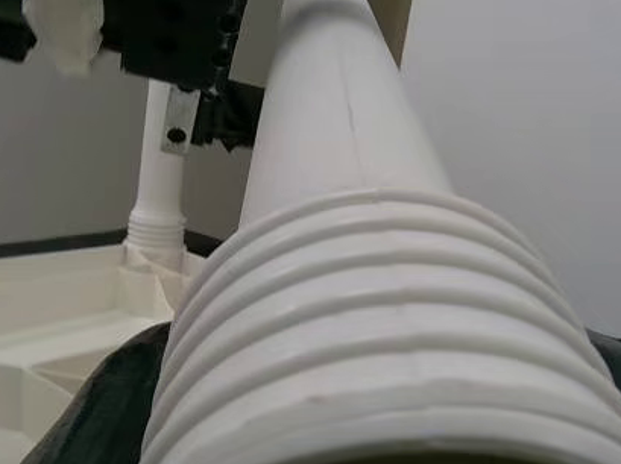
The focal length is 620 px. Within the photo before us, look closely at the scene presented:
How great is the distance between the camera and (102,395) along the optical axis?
65 millimetres

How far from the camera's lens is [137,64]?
15.4 centimetres

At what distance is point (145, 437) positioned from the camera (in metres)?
0.059

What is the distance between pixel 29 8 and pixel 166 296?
0.334 metres

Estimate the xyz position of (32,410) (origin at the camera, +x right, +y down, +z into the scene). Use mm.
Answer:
(-116, 74, 247)

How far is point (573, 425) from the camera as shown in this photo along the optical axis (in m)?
0.053

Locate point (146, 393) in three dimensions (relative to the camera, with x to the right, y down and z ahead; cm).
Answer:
(-1.8, 1.8, 6.6)

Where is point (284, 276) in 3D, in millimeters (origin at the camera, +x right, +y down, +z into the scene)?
(-2, 4, 58)

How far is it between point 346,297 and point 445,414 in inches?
0.54

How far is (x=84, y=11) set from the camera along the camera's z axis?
0.141 m

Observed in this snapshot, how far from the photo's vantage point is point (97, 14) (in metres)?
0.144

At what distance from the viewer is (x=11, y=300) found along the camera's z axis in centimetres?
37.9

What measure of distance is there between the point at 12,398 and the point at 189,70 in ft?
0.567

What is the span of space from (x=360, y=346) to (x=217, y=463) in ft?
0.051

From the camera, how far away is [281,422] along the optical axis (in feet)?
0.160

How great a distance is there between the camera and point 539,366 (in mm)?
57

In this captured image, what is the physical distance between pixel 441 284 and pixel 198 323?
0.024 meters

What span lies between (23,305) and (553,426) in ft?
1.285
